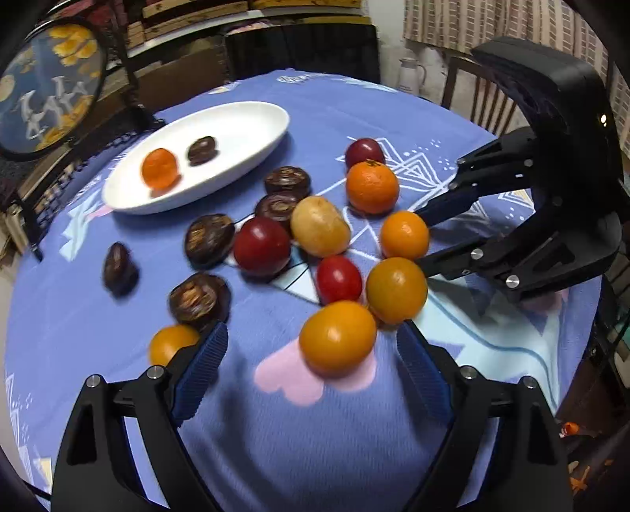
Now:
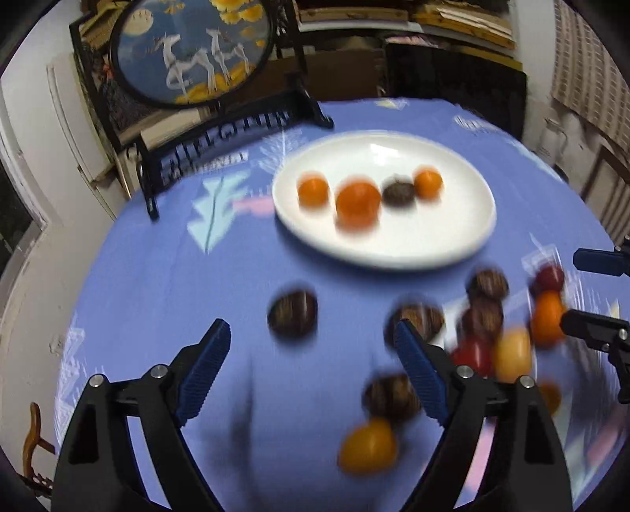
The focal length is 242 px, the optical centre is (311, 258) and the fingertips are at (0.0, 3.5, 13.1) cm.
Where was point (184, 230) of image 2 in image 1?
[58, 256]
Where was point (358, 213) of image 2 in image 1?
[162, 175]
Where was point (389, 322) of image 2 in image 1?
[185, 241]
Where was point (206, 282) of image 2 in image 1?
[73, 282]
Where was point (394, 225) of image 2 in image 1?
[198, 172]
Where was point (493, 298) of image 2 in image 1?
[292, 188]
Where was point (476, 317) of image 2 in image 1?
[264, 206]
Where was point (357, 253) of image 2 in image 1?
[162, 202]
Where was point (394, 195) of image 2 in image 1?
[197, 151]
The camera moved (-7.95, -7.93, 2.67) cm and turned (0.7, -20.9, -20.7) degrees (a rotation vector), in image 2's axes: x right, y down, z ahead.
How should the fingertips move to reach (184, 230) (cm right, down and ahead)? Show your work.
Match in image 1: (58, 256)
Lens distortion: too large to triangulate
Depth by eye ≈ 29.4 cm
Right of the camera ≈ -17.2 cm
Down from the camera ≈ -3.8 cm
Offset = (right, down, depth) − fingertips = (-17.2, -3.8, 29.4) − (0.0, 3.5, 13.1) = (-17.2, -7.3, 16.3) cm
Between the fingers? no
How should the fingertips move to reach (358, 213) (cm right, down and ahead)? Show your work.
Match in image 1: (162, 175)
Lens distortion: too large to triangulate
Depth by eye ≈ 21.5 cm
Right of the camera = (x − centre x) × depth / focal length = (358 − 311) × 21.5 / 242 = 4.2 cm
Down from the camera = (y − centre y) × depth / focal length = (213 − 258) × 21.5 / 242 = -4.0 cm
Offset = (right, down, depth) − fingertips = (4.2, -4.0, 21.5) − (0.0, 3.5, 13.1) = (4.2, -7.5, 8.4) cm
Between the fingers? no
